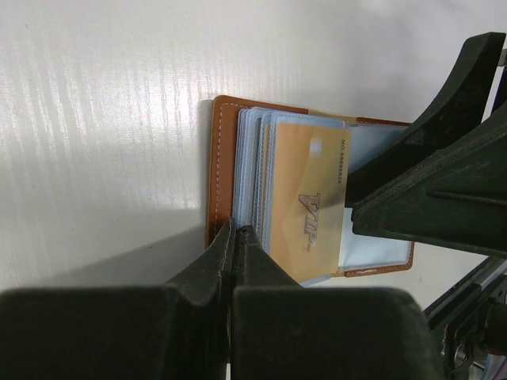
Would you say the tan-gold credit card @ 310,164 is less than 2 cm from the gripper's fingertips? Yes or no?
no
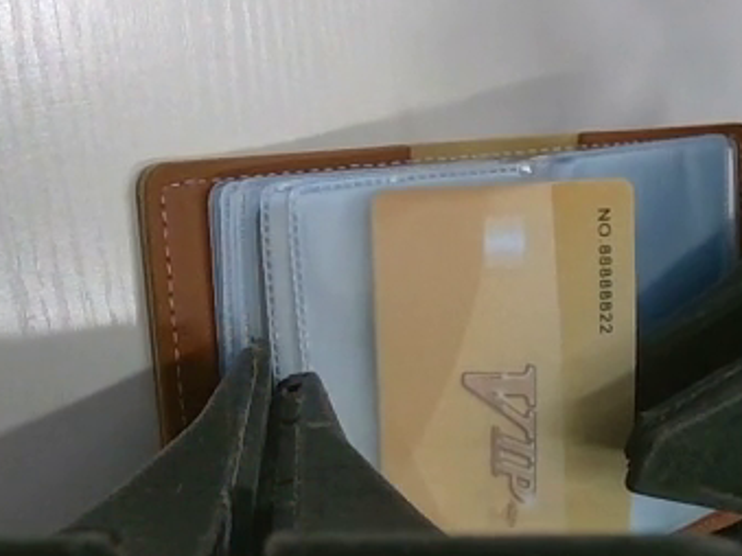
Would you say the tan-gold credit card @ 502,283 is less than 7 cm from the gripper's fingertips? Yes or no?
yes
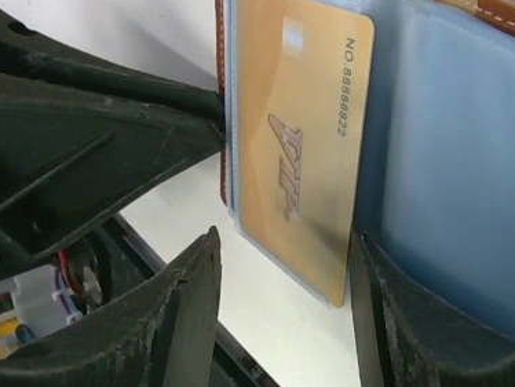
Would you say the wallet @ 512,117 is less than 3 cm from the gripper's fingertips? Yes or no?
no
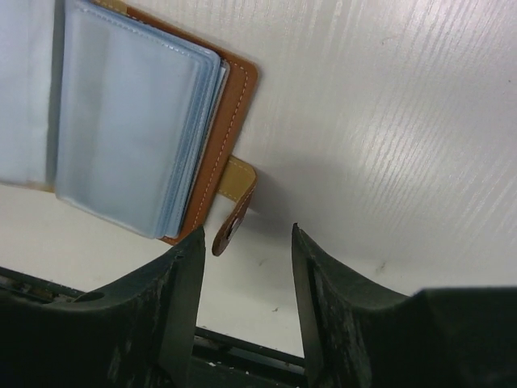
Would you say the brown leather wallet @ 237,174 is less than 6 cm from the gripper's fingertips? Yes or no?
yes
